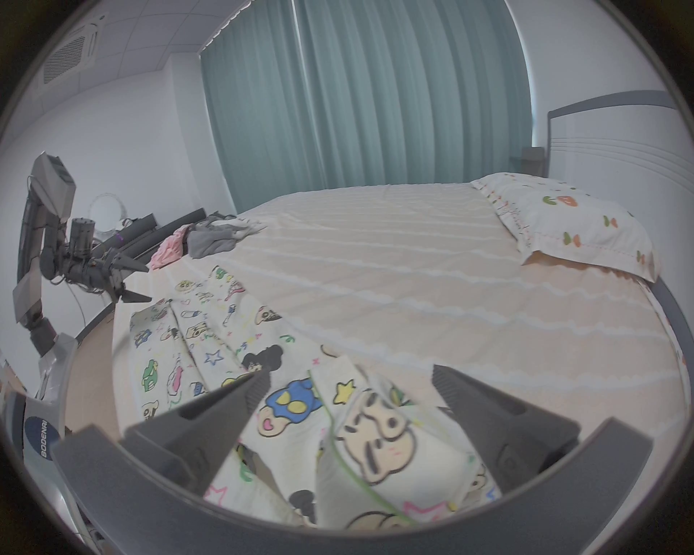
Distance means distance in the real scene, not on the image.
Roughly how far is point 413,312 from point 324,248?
0.261 meters

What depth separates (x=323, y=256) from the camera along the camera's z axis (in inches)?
14.89

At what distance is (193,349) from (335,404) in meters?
0.196

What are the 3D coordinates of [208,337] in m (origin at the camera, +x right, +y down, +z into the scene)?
(-0.186, 0.080, 0.211)

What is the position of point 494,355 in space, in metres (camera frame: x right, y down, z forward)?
(0.143, 0.075, 0.144)

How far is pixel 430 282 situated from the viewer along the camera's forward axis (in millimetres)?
253

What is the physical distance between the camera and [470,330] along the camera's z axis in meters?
0.174

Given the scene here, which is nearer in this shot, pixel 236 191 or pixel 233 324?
pixel 233 324

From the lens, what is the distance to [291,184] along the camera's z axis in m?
1.722

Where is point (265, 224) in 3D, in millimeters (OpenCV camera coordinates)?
(-340, -226, 737)

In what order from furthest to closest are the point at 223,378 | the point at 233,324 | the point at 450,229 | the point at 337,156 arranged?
the point at 337,156 > the point at 450,229 > the point at 233,324 > the point at 223,378

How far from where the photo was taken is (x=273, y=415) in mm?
120

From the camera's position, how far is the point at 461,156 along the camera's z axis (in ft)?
3.383

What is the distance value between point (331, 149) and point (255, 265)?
1446 millimetres

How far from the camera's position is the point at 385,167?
1.297m

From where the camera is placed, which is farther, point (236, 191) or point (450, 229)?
point (236, 191)

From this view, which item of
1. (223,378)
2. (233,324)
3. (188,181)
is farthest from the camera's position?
(188,181)

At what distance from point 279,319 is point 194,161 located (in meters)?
2.842

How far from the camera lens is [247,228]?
648 millimetres

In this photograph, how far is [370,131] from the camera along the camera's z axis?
1.178 meters

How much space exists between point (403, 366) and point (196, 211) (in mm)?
2816

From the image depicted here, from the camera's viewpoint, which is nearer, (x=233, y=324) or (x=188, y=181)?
(x=233, y=324)

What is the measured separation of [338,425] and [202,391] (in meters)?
0.131
